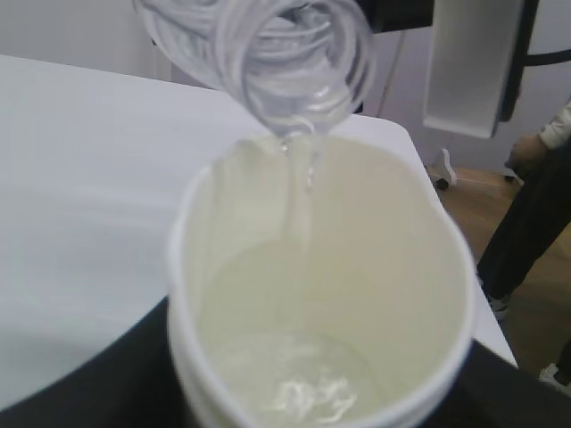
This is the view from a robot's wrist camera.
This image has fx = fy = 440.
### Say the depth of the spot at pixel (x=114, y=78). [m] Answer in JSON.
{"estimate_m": 0.458}

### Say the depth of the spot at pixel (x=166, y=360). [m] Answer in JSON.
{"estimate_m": 0.084}

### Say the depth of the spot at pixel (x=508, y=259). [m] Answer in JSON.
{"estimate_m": 1.140}

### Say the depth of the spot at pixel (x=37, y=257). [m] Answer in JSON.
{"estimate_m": 0.237}

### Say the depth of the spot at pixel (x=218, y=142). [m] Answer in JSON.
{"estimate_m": 0.377}

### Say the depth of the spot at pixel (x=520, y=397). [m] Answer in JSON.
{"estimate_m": 0.068}

